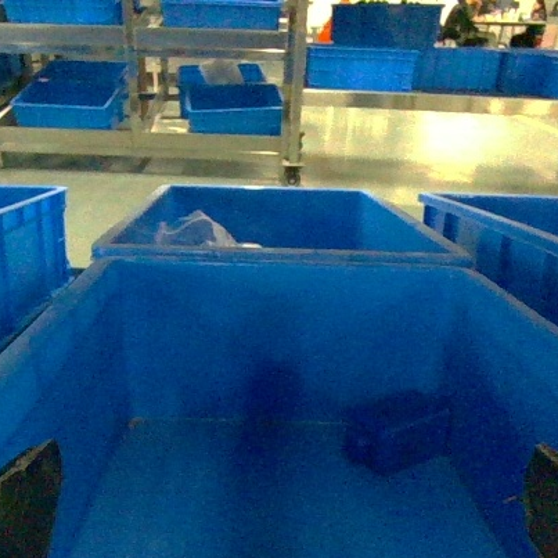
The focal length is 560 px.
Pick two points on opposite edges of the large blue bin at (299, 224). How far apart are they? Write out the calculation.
Real span ≈ 34.0 cm
Edge pixels: (122, 221), (424, 227)
Span in pixels = √((424 − 122)² + (227 − 221)²) = 302 px
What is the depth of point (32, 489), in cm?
9.0
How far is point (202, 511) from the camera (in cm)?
42.1
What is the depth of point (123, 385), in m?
0.50
